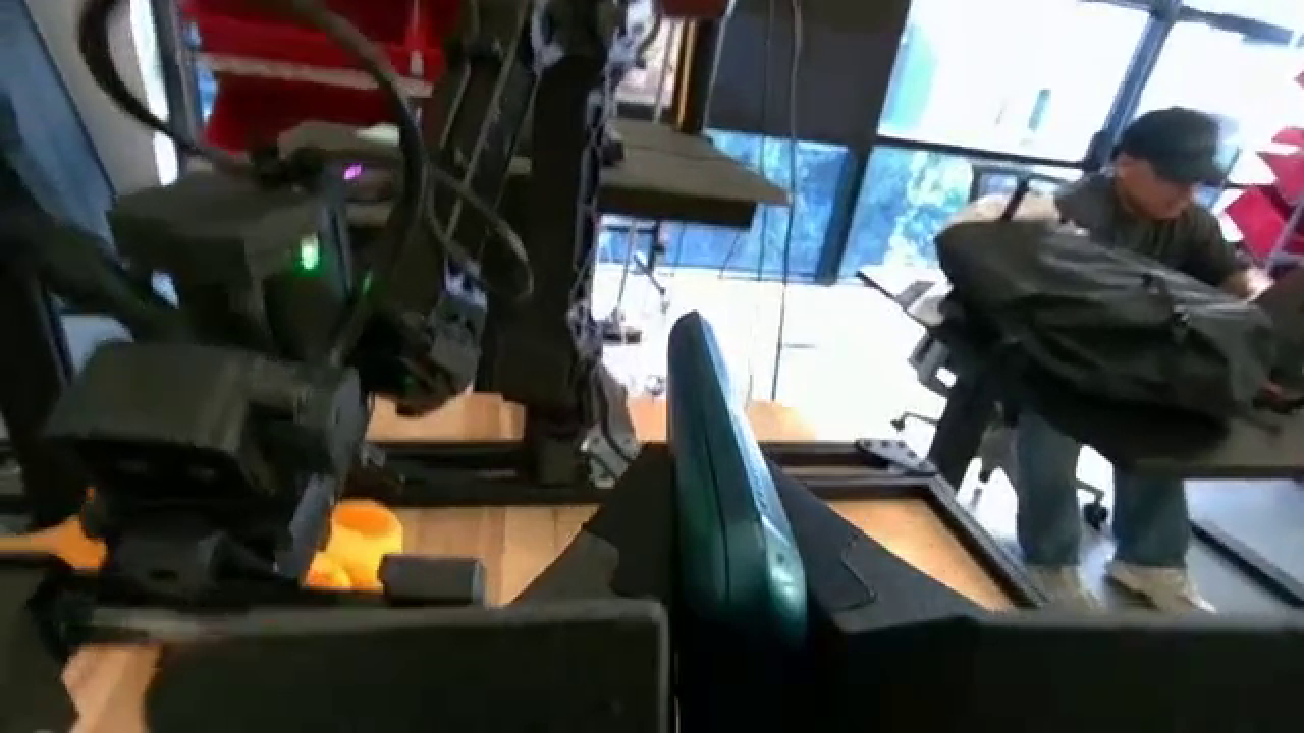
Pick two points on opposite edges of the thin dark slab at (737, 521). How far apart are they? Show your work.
Real span ≈ 1.3 cm
Edges: (676, 523), (790, 521)
Span in the image = √((790 - 676)² + (523 - 521)²) = 114 px
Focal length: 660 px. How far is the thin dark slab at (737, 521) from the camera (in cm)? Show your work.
Distance = focal length · real span / span in the image = 660 · 1.3 / 114 = 7.5 cm
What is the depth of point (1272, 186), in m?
3.481
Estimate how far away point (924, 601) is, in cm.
6.0
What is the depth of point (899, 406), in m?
2.779
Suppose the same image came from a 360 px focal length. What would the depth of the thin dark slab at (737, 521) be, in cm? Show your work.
Distance = focal length · real span / span in the image = 360 · 1.3 / 114 = 4.1 cm
